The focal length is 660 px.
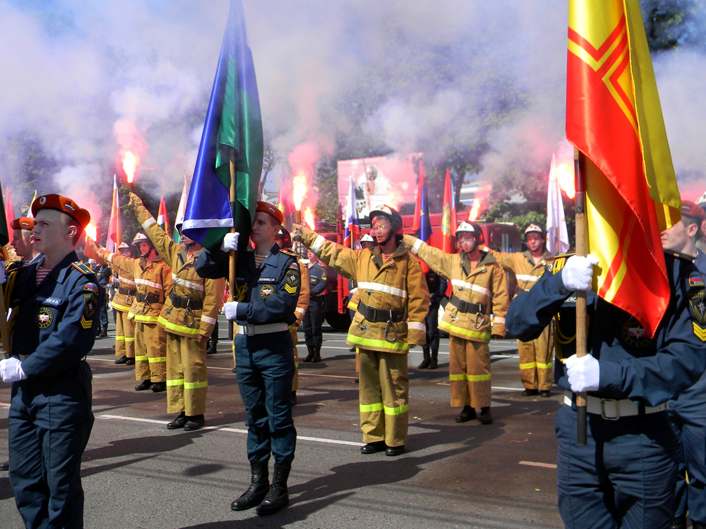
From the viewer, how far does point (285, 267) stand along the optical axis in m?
4.59

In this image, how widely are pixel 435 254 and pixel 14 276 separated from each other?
479cm

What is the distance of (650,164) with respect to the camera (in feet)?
8.28

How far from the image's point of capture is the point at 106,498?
456cm

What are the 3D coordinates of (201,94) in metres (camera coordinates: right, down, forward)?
(-2.78, -3.13, 12.10)

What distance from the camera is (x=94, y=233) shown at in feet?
34.3

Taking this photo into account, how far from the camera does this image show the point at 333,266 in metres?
6.06

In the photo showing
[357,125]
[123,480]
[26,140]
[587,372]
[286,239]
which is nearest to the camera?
[587,372]

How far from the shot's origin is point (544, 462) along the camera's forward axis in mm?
5387

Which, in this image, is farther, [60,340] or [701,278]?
[60,340]

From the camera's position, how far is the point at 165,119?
11509 mm

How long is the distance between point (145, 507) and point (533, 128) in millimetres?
20207

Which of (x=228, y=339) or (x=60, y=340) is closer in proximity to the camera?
(x=60, y=340)

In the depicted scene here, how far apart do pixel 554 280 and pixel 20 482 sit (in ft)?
8.73

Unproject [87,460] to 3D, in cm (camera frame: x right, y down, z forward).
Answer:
(-221, 164, 549)

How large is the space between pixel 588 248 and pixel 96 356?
38.3 ft

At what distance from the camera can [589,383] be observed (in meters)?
2.30

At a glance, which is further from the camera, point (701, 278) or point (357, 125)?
point (357, 125)

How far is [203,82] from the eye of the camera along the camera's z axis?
1211cm

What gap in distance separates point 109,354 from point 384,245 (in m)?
8.72

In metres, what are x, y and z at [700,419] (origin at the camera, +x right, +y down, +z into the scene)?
(1.95, 0.87, 3.69)

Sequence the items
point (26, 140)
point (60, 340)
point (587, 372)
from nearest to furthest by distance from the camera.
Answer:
1. point (587, 372)
2. point (60, 340)
3. point (26, 140)

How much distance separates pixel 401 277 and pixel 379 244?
390 mm
